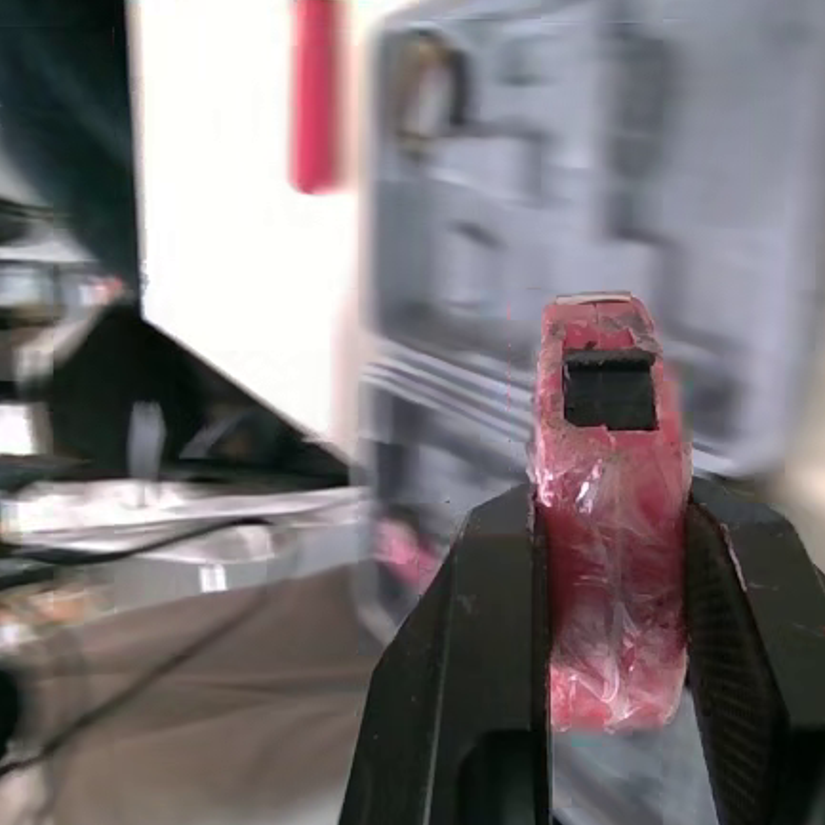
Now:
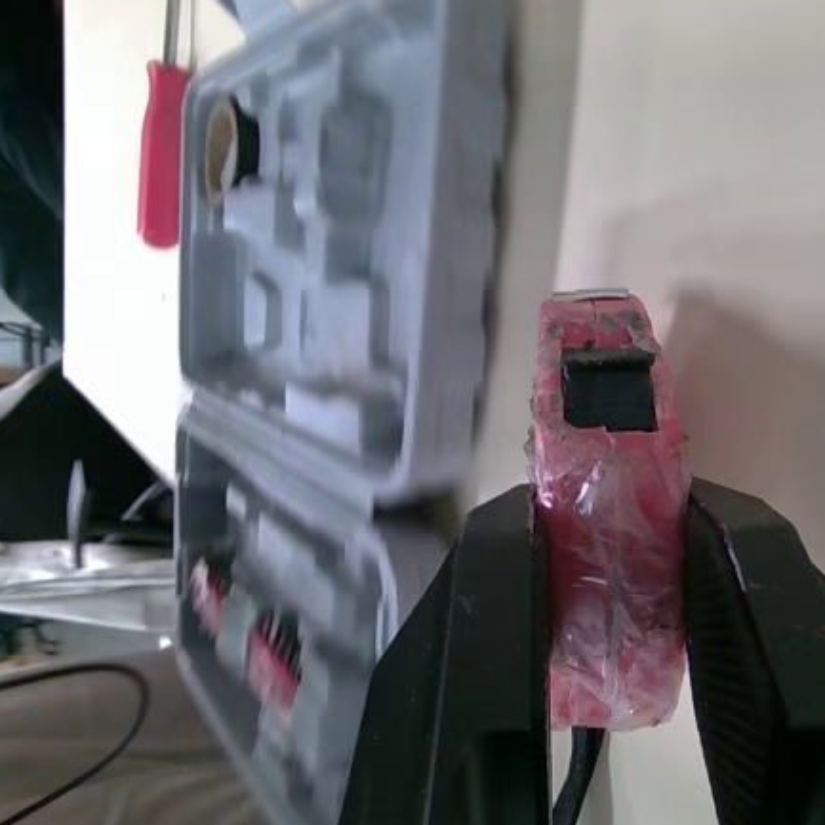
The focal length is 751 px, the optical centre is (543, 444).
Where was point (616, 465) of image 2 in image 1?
moved
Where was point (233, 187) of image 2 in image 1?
[438, 133]
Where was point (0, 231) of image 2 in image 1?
[68, 173]
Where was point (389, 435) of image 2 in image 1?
[711, 410]
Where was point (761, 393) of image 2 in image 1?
out of view
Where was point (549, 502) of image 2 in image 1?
on the gripper
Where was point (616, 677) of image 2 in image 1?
moved
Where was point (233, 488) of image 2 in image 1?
[441, 450]
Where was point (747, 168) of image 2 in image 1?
out of view
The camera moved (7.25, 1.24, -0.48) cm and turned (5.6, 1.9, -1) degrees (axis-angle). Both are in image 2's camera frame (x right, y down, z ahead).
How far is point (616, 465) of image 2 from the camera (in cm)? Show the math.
In image 1: it moved, so can't triangulate
Depth ≈ 8.4 cm
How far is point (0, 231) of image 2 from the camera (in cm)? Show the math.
In image 1: (68, 173)
Lens distortion: small
Corrected for the turn = (68, 173) rotated by (-5.6, -1.9, 1) degrees = (52, 240)
Disparity in x = 52 - 0 = 52 px
Pixels from centre = 52 - 543 = -491 px
Depth = (focal length × move right - pixels from centre × move ahead) / disparity = (751 × 7.25 - (-491) × (-0.48)) / 52 = (5444.75 - 235.68) / 52 = 5209.07 / 52 = 100.2 cm
